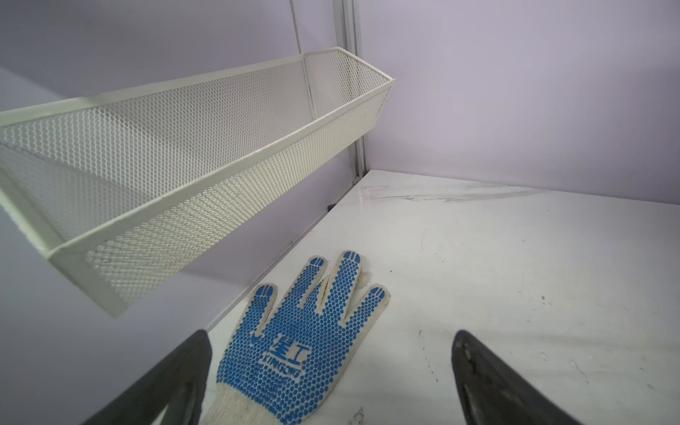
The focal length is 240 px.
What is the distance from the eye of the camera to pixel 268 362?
227 mm

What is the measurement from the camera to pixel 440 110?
0.442 m

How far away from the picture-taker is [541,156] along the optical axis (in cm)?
39.2

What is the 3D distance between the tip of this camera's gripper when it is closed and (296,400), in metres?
0.140

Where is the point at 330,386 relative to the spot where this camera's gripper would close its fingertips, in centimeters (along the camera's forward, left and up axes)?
(10.8, 0.2, -8.9)

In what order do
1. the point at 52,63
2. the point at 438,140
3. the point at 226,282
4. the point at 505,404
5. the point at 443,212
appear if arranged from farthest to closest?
1. the point at 438,140
2. the point at 443,212
3. the point at 226,282
4. the point at 52,63
5. the point at 505,404

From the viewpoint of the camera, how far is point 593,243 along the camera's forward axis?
0.282 m

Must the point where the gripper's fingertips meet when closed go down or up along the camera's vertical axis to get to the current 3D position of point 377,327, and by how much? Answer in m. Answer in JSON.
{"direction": "down", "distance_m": 0.062}

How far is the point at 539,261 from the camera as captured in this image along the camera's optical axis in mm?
273

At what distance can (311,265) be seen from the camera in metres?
0.321

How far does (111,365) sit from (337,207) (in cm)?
33.7

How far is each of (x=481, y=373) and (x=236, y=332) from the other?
0.251 meters

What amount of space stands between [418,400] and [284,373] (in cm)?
11.4

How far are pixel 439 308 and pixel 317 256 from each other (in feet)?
0.533

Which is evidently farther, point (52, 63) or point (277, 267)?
point (277, 267)

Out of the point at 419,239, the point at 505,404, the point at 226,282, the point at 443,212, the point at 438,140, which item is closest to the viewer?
the point at 505,404

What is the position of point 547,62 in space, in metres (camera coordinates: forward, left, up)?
(0.337, -0.302, 0.192)

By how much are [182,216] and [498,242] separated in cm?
34.5

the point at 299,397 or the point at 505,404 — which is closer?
the point at 505,404

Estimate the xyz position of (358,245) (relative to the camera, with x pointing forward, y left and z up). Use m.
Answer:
(0.348, -0.036, -0.049)

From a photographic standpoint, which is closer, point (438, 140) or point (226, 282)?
point (226, 282)

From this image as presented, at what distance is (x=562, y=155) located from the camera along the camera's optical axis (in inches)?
14.83

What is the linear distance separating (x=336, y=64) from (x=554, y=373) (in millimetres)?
375

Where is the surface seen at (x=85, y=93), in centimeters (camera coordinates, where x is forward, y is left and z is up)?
(18.4, 19.1, 8.3)

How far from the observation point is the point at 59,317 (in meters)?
0.200

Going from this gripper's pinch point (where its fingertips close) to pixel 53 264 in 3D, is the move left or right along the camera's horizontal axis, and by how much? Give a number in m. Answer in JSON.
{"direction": "left", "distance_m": 0.100}

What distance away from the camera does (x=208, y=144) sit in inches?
10.11
